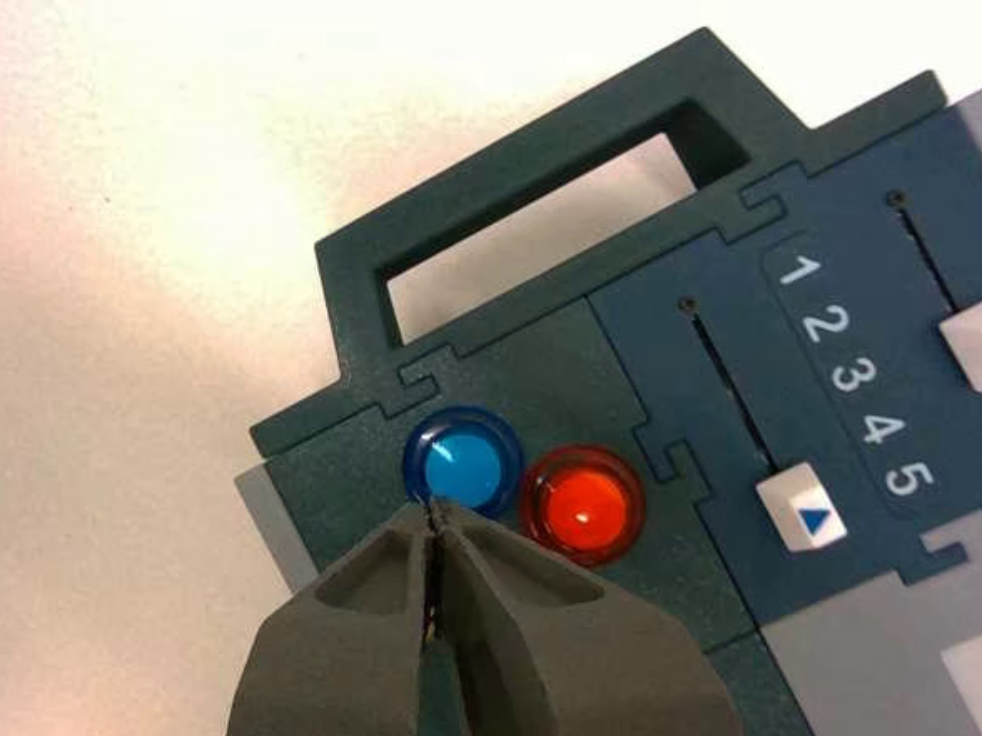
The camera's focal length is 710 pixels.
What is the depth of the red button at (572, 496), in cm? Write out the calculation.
Physical span: about 3.2 cm
Opposite edges: (528, 474), (640, 530)
Span in the image = sqrt((640 - 528)^2 + (530 - 474)^2) = 125 px
Distance = focal length * physical span / span in the image = 710 * 3.2 / 125 = 18.2 cm
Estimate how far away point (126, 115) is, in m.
0.292
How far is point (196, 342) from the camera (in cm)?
29.2
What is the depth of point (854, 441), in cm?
18.0
